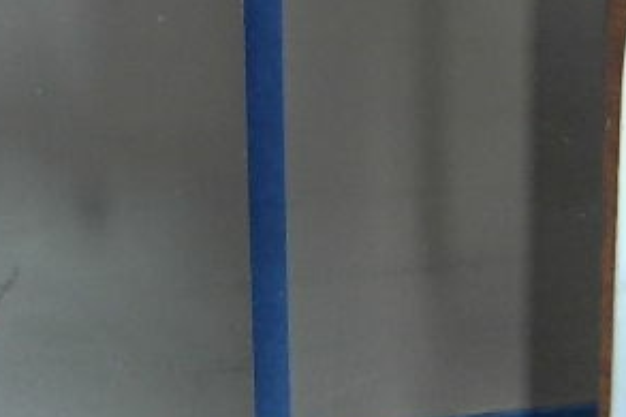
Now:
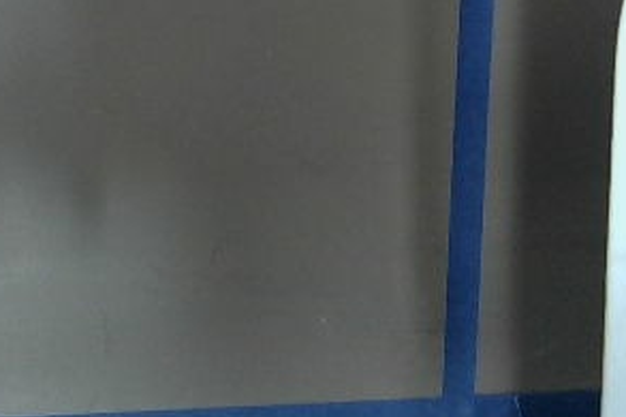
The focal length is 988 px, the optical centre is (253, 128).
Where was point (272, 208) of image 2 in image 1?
[55, 251]
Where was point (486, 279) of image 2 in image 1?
[294, 313]
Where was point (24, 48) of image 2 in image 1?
out of view
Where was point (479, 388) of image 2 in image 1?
out of view
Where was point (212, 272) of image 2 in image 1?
out of view
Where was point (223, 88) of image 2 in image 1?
out of view
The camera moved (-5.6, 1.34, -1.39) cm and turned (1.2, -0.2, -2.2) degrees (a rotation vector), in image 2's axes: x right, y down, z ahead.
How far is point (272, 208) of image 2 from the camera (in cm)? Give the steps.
Same point in image 1: (55, 251)
Lens distortion: small
Corrected for the turn = (55, 251) rotated by (-1.2, 0.2, 2.2) degrees = (53, 264)
Parallax in x = 53 - 272 = -219 px
Pixels from centre = 53 - 253 = -200 px
Depth = (focal length · move right - pixels from centre · move ahead) / parallax = (988 · (-5.6) - (-200) · (-1.39)) / (-219) = (-5532.8 - 278) / (-219) = -5810.8 / (-219) = 26.5 cm
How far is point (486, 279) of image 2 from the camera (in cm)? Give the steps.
Same point in image 1: (294, 313)
Lens distortion: small
Corrected for the turn = (294, 313) rotated by (-1.2, 0.2, 2.2) degrees = (290, 336)
Parallax in x = 290 - 486 = -196 px
Pixels from centre = 290 - 253 = 37 px
Depth = (focal length · move right - pixels from centre · move ahead) / parallax = (988 · (-5.6) - 37 · (-1.39)) / (-196) = (-5532.8 - (-51.43)) / (-196) = -5481.37 / (-196) = 28.0 cm
